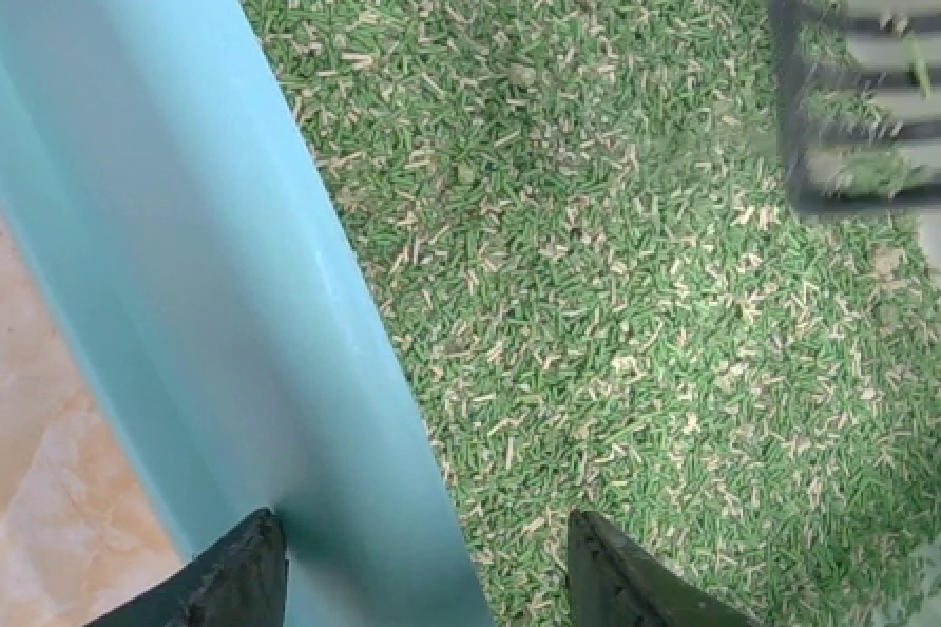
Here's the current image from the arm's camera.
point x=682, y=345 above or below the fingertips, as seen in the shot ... above
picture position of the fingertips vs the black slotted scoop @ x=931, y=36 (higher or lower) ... lower
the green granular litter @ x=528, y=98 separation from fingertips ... 18 centimeters
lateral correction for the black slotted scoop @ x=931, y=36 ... right
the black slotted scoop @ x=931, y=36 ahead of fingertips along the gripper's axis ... 10 centimeters
